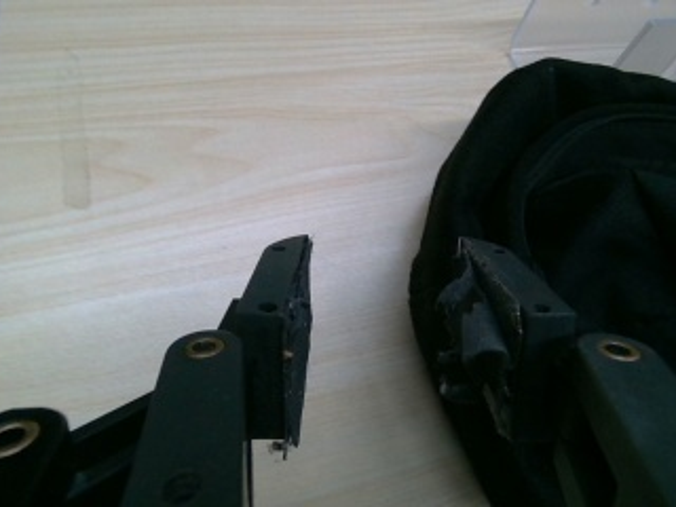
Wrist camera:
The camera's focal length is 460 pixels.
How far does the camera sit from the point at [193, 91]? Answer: 22.0 cm
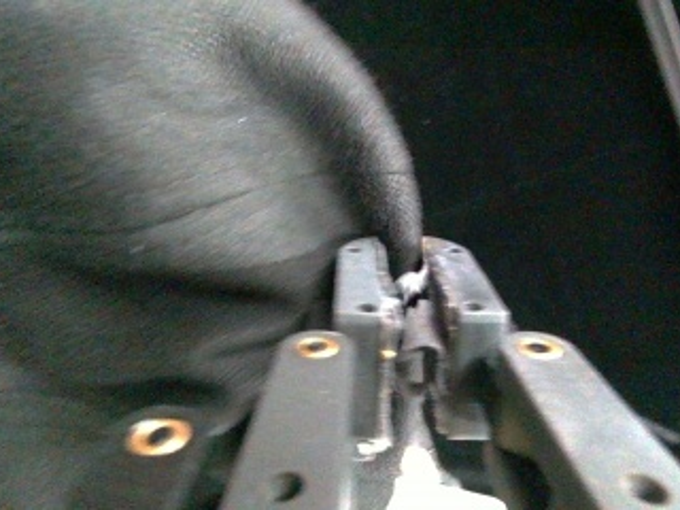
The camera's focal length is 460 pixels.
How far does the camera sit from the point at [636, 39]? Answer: 98.3 cm
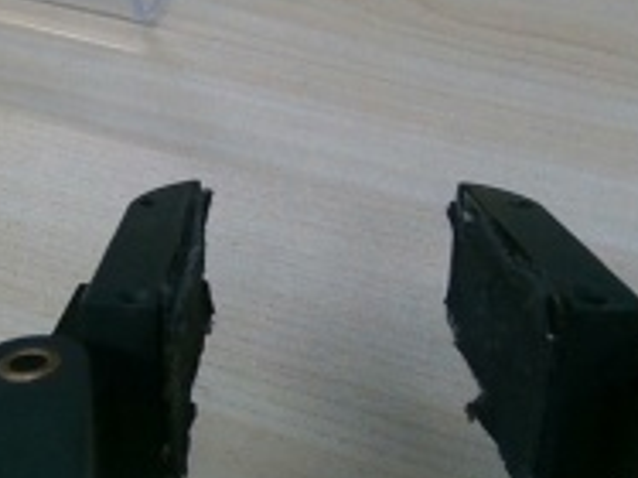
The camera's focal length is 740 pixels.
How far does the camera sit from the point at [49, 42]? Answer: 18.3 cm
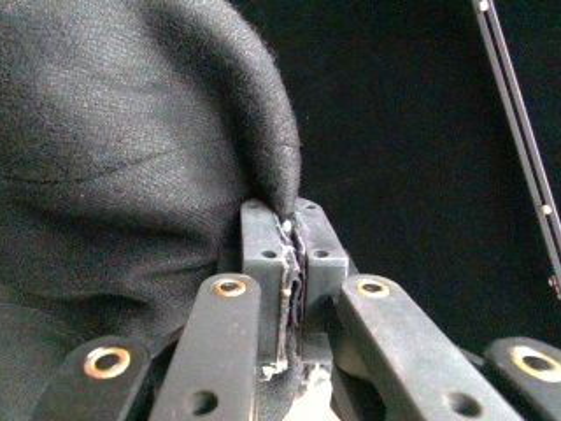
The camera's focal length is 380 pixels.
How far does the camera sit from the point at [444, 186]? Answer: 121.0 cm
